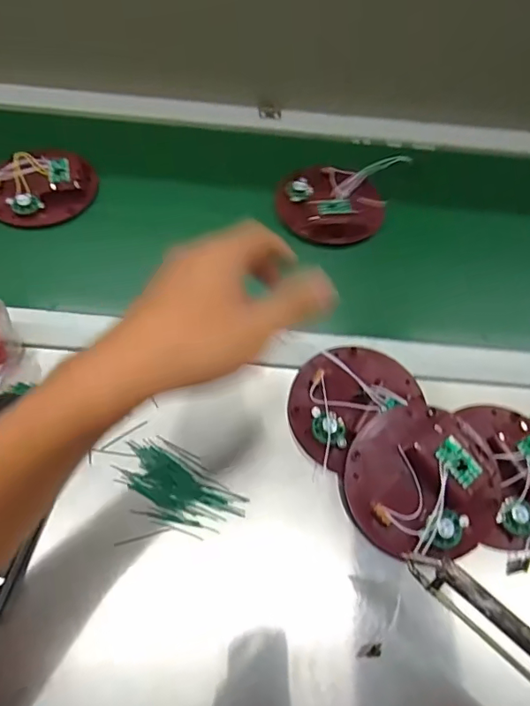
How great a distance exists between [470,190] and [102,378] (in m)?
0.886

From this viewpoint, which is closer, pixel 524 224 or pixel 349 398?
pixel 349 398

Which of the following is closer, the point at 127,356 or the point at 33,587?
the point at 127,356

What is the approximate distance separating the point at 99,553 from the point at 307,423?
0.316 metres

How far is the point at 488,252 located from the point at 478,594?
82.6cm

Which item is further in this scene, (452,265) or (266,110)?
(452,265)

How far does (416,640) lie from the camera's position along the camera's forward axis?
1.760ft

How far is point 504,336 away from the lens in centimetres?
101.7

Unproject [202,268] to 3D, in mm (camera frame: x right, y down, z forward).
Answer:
(-35, -48, 283)

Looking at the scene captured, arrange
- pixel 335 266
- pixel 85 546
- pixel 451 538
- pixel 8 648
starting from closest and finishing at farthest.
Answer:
1. pixel 451 538
2. pixel 8 648
3. pixel 85 546
4. pixel 335 266

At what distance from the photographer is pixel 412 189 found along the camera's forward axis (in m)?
1.025

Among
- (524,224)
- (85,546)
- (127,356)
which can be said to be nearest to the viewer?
(127,356)

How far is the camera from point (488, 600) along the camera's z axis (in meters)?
0.280

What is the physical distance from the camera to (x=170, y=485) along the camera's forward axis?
414mm

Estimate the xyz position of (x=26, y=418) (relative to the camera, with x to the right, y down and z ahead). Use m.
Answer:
(-0.115, 0.032, 0.239)

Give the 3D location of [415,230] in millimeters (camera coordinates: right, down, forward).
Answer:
(320, -260, 1061)

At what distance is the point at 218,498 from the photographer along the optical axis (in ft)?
1.347

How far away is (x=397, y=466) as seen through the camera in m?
0.408

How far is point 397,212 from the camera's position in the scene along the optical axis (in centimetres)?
107.4

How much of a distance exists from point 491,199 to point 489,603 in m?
0.809

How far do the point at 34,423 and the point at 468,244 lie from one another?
3.109ft

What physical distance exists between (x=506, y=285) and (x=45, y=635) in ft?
3.066

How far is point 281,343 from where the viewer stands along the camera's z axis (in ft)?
1.592
